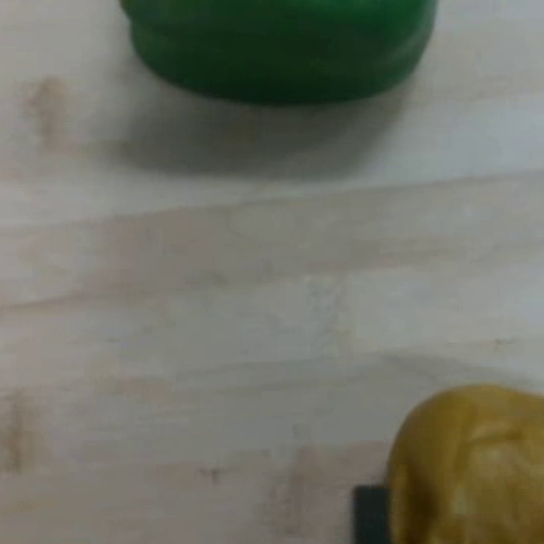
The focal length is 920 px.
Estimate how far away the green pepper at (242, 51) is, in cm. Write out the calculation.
Real size ≈ 7.8 cm
Edge pixels: (138, 51), (422, 51)
Size in pixels = 422 - 138 = 284 px
Depth = focal length × real size / size in pixels = 920 × 7.8 / 284 = 25.3 cm
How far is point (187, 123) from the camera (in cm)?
27.4
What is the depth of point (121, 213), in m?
0.269
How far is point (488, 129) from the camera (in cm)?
26.7
